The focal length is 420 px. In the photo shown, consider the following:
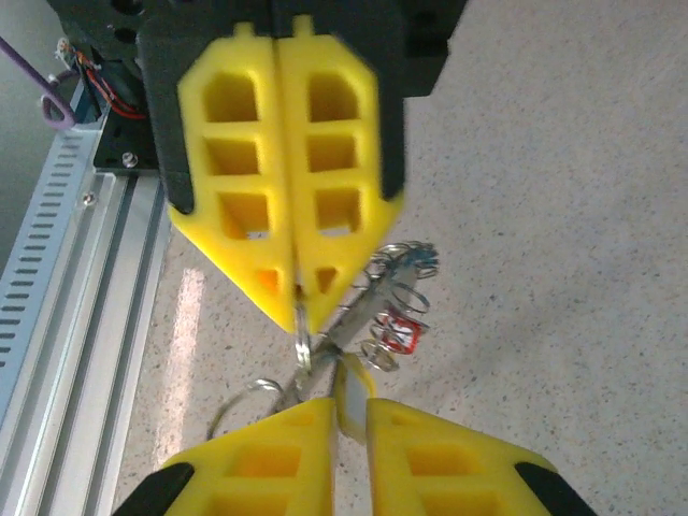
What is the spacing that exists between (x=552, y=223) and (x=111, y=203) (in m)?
0.405

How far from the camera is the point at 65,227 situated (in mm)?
366

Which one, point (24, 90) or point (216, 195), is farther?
point (24, 90)

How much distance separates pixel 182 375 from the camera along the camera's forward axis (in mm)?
317

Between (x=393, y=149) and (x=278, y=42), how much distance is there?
31mm

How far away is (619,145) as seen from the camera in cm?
43.6

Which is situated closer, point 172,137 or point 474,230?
point 172,137

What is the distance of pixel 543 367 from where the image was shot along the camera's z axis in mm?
332

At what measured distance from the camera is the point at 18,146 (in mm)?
403

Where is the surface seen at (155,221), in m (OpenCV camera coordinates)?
(-0.169, -0.036, 0.372)

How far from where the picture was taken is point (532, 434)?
310 mm

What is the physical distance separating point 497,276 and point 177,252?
0.907 feet

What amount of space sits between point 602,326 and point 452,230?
0.148m

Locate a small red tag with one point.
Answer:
(400, 331)

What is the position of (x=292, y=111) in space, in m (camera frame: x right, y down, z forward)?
(-0.011, -0.030, 0.084)

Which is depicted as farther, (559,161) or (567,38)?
(567,38)

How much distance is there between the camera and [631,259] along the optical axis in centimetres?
37.8

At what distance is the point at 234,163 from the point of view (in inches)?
3.60
